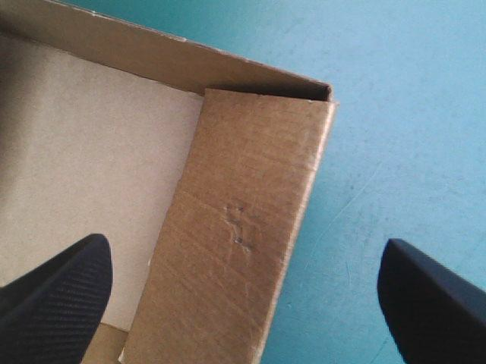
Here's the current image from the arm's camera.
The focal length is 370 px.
How far off are the gripper fingertips from the box at (x=137, y=128)? (in centimetres) Just the number. 18.2
